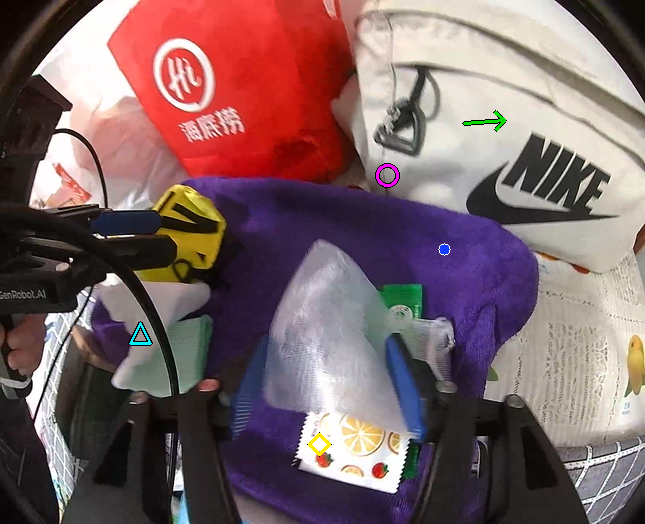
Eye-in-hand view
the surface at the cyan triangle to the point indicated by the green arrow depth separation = 2.4 cm
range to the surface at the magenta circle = 17.1 cm
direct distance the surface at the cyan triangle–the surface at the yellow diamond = 13.2 cm
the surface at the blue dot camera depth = 15.7 cm
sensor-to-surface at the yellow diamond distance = 11.9 cm
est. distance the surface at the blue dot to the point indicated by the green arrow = 10.0 cm
